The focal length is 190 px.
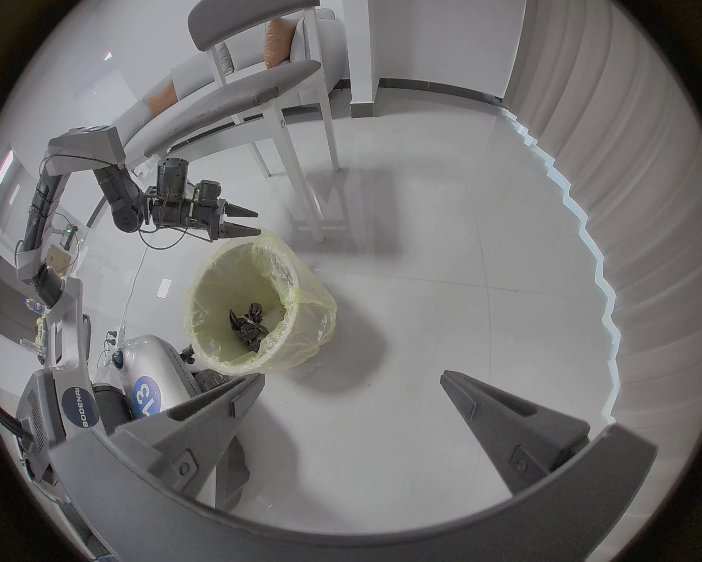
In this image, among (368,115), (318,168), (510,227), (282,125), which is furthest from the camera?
(368,115)

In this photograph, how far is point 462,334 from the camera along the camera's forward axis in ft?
1.445

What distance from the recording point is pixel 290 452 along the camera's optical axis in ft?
1.235

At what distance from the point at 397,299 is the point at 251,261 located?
36.3cm

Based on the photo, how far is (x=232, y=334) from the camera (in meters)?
0.348

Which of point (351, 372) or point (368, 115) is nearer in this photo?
point (351, 372)

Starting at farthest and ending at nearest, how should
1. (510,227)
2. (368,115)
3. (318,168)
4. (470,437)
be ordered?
(368,115)
(318,168)
(510,227)
(470,437)

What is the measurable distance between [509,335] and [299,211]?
2.594 ft

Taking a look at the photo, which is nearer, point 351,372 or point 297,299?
point 297,299

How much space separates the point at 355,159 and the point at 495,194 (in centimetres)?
61.2

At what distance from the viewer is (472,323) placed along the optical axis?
44.7 cm

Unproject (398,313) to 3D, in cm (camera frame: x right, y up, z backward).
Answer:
(12.8, -8.2, -48.4)

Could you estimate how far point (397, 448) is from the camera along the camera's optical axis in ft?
1.179

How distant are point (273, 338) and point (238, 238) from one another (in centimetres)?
19.6

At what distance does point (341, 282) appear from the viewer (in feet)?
1.752

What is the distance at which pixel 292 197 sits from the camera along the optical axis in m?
0.702

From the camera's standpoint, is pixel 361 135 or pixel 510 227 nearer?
pixel 510 227

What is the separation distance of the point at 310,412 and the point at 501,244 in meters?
0.761

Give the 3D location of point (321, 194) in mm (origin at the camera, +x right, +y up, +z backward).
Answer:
(-110, 333, -684)

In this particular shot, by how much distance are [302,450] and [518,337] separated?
656 millimetres

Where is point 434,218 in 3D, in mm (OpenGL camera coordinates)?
(281, 208, -584)

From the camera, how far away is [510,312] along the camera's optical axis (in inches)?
17.31

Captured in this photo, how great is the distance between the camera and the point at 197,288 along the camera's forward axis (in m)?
0.296
